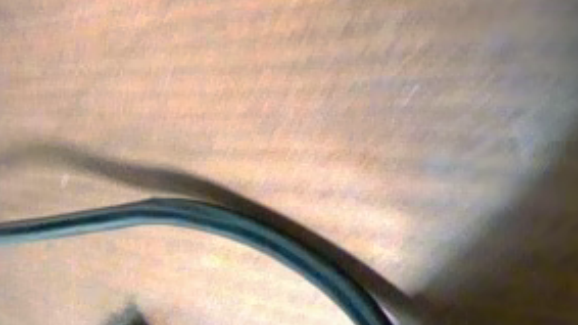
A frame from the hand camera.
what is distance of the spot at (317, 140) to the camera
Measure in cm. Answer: 9.6 cm
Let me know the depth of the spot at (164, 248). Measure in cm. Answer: 13.7 cm
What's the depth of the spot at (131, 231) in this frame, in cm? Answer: 14.5 cm
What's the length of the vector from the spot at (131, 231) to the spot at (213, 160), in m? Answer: 0.038 m
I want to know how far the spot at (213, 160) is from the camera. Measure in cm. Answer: 11.6 cm
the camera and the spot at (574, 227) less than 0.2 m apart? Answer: yes
